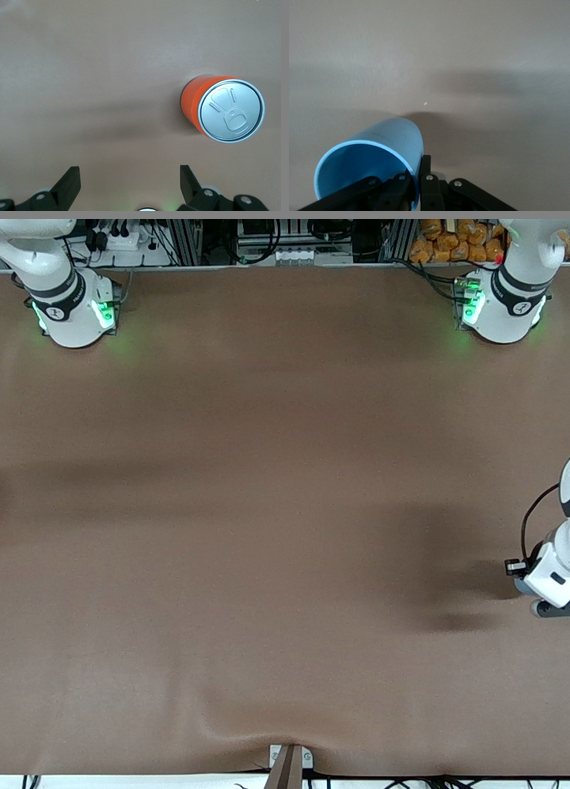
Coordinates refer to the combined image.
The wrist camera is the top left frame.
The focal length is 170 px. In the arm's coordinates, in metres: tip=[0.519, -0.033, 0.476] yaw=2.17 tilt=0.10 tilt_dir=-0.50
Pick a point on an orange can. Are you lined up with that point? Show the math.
Orange can: at (222, 108)
Spot straight below the gripper: (148, 101)
Error right in the image ≈ 0.195 m
Error up in the image ≈ 0.009 m (as if seen from straight overhead; perspective puts the point's pixel below the landing spot)
Image right, in the arm's axes = (cos(yaw), sin(yaw)) = (cos(2.17), sin(2.17)) = (-0.564, 0.826)
Image up, in the arm's axes = (-sin(yaw), cos(yaw)) = (-0.826, -0.564)
Move = error right * image right + error up * image up = 0.195 * (-0.564, 0.826) + 0.009 * (-0.826, -0.564) = (-0.117, 0.156) m
New position = tip + move = (0.519, -0.033) + (-0.117, 0.156) = (0.402, 0.123) m
Distance to move = sqrt((-0.117)^2 + 0.156^2) = 0.195 m
Lined up (within 0.02 m)? 0.195 >= 0.02, so no
